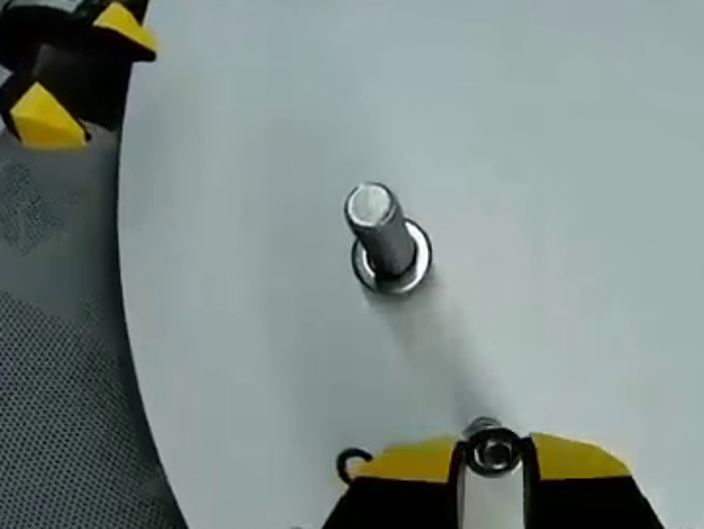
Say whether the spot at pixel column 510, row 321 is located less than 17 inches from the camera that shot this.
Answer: yes
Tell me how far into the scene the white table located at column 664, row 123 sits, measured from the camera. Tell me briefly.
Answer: 7.4 inches or so.
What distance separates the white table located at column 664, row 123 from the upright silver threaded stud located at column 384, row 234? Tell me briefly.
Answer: Roughly 7.7 inches.
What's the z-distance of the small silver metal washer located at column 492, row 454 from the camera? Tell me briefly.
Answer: Estimated at 4.5 inches.
